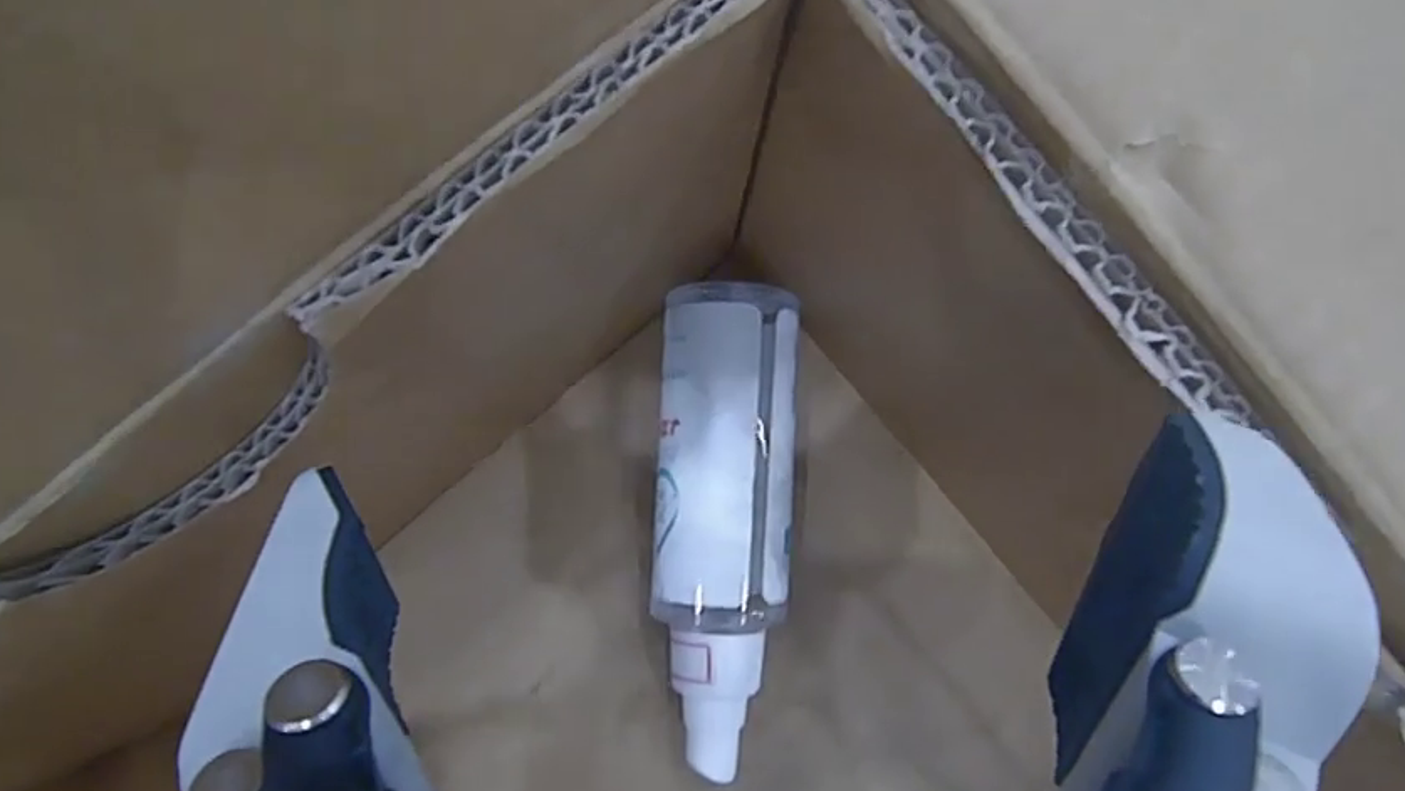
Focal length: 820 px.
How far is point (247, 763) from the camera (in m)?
0.080
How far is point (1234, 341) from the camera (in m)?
0.110
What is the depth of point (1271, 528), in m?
0.085
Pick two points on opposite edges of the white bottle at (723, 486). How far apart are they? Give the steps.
True span ≈ 13.9 cm
Edge pixels: (710, 779), (733, 283)
Span in pixels = √((733 - 710)² + (779 - 283)²) = 497 px
